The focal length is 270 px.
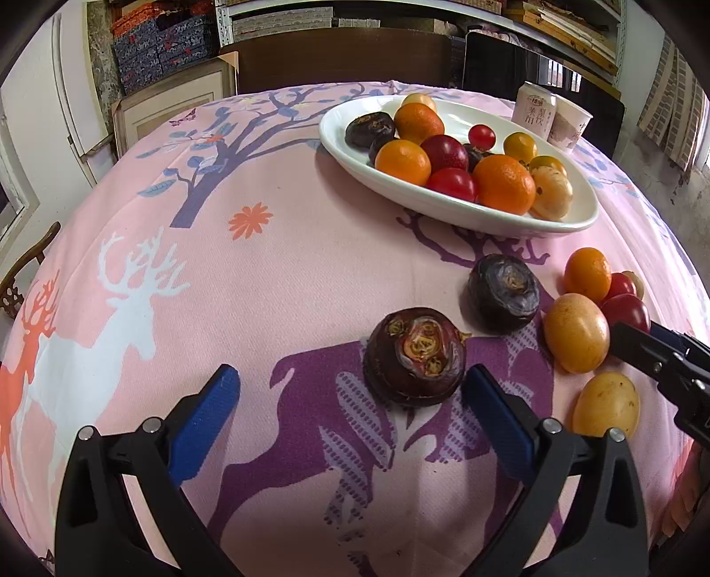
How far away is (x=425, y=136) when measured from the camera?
0.20 metres

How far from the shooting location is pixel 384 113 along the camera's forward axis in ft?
0.65

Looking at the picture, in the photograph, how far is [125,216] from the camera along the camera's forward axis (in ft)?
0.59

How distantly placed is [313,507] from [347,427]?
3.7 cm

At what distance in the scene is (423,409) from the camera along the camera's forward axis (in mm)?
105

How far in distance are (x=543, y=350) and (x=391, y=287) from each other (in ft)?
0.30

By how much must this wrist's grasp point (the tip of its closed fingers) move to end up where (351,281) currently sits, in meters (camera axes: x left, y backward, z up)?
(-0.001, -0.012, 0.041)

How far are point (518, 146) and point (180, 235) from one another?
30.5 centimetres

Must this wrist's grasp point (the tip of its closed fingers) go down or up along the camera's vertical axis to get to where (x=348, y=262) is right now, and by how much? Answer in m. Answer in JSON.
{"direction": "up", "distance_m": 0.051}

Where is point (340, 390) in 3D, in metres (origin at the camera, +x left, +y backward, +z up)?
(0.005, -0.110, -0.041)

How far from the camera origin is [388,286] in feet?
0.46

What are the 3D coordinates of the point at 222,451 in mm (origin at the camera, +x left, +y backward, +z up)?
(54, -92, -67)

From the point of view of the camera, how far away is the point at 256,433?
0.10 meters

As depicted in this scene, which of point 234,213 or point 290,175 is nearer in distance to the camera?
point 234,213

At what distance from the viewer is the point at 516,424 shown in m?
0.07

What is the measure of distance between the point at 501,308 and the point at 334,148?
0.447ft

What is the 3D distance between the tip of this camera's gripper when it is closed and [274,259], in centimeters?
7.3

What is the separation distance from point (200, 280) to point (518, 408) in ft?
0.55

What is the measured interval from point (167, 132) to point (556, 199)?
20.93 inches

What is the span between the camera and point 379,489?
0.281 ft

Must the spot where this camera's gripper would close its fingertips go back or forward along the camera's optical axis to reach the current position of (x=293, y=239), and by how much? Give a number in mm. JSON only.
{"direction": "forward", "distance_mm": 30}

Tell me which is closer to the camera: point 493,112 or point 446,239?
point 446,239

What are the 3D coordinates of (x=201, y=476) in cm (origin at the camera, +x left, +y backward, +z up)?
(6.3, -8.4, -7.8)

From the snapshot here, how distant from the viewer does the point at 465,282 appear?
14.2 centimetres

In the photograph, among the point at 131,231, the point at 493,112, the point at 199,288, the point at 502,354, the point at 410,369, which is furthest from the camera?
the point at 493,112

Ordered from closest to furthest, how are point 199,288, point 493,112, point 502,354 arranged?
point 502,354, point 199,288, point 493,112

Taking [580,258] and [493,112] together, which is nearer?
[580,258]
